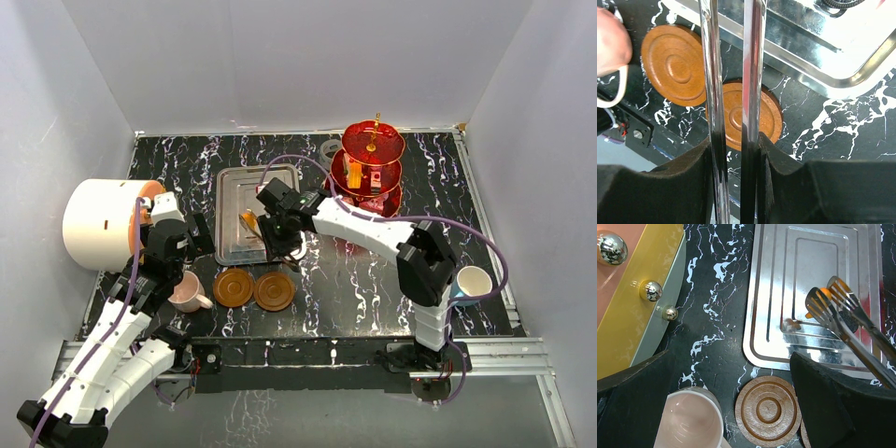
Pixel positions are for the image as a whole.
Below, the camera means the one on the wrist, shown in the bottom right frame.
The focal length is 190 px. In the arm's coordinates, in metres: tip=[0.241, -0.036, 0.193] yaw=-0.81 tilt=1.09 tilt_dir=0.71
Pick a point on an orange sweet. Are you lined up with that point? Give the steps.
Orange sweet: pixel (825, 292)
Spot straight below the gripper: (722, 364)
Gap right in the image ≈ 0.137 m
Gap up in the image ≈ 0.095 m
Image right, in the arm's axes = (cos(yaw), sin(yaw)) = (cos(-0.81), sin(-0.81)) = (0.689, -0.724)
Image up, in the arm's axes = (-sin(yaw), cos(yaw)) = (0.724, 0.689)
Move = gap right × image right + gap up × image up = 0.137 × (0.689, -0.724) + 0.095 × (0.724, 0.689) = (0.163, -0.034) m
Goal = tip + move = (0.241, -0.036) + (0.163, -0.034) = (0.404, -0.070) m
Distance to move = √(0.163² + (-0.034)²) = 0.167 m
Lined up (within 0.02 m)? 0.167 ≥ 0.02, so no
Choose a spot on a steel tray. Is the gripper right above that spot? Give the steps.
Steel tray: pixel (777, 270)
Spot straight below the gripper: (722, 364)
Gap right in the image ≈ 0.102 m
Gap up in the image ≈ 0.177 m
Image right, in the arm's axes = (cos(yaw), sin(yaw)) = (cos(-0.81), sin(-0.81)) = (0.689, -0.724)
Image up, in the arm's axes = (-sin(yaw), cos(yaw)) = (0.724, 0.689)
Move = gap right × image right + gap up × image up = 0.102 × (0.689, -0.724) + 0.177 × (0.724, 0.689) = (0.198, 0.048) m
Goal = tip + move = (0.241, -0.036) + (0.198, 0.048) = (0.439, 0.012) m
Distance to move = √(0.198² + 0.048²) = 0.204 m
Lined up (within 0.02 m)? 0.204 ≥ 0.02, so no
